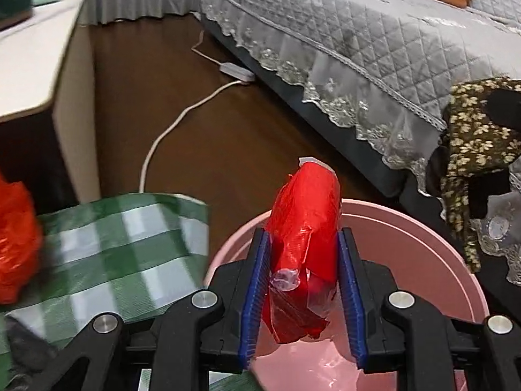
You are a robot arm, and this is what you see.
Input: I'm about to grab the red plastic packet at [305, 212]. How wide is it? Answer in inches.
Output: About 0.9 inches.
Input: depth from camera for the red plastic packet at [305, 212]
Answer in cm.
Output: About 11.5 centimetres.
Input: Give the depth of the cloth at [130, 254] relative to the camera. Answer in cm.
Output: About 20.9 centimetres.
